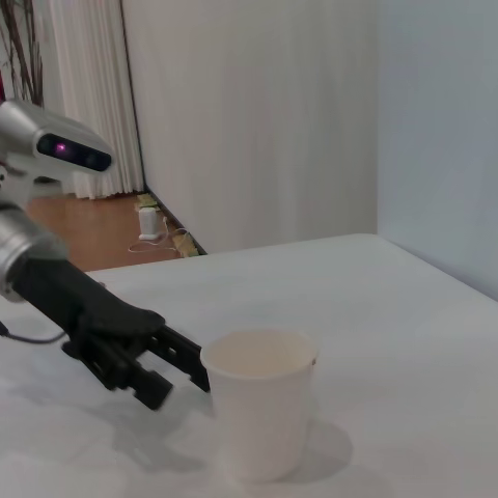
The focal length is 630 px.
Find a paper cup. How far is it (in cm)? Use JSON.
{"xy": [263, 424], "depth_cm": 37.1}
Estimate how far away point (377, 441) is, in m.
0.428
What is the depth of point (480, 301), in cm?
64.0
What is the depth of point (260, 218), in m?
1.510
